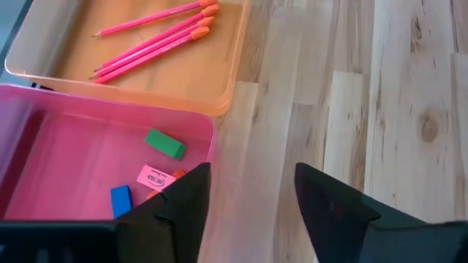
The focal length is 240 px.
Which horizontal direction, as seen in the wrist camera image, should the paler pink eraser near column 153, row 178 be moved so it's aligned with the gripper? right
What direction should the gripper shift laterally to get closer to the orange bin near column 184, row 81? left
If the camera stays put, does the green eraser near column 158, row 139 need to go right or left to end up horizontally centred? right
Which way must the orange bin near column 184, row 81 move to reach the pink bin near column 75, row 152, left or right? left
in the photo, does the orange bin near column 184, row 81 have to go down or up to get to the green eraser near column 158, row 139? down
